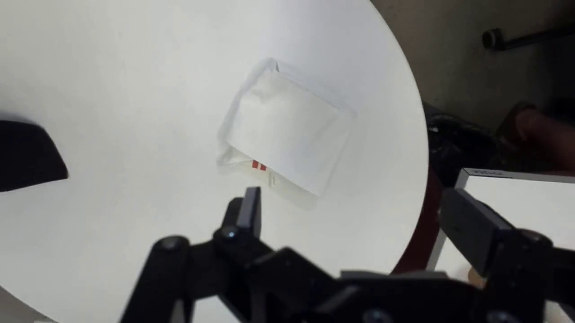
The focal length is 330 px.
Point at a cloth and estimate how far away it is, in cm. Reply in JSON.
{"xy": [287, 130], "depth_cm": 51.3}
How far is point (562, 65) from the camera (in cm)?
107.0
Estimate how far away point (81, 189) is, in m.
0.59
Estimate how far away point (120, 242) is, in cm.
65.0
